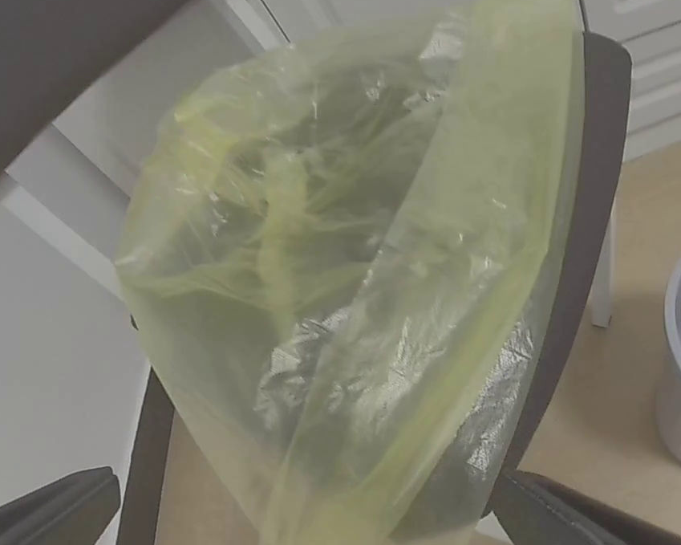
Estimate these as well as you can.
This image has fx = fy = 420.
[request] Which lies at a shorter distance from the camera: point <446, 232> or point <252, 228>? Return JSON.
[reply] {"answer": "point <446, 232>"}
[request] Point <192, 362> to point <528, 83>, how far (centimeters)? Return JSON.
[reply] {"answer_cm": 24.9}
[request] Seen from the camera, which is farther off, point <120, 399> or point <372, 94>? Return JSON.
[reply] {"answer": "point <120, 399>"}
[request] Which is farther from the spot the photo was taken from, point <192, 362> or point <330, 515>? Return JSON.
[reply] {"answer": "point <192, 362>"}
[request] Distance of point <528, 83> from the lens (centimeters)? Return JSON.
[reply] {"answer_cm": 22.8}
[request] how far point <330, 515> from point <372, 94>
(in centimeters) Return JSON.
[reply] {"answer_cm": 28.7}
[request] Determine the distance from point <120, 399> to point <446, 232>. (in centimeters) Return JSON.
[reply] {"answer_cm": 82.0}
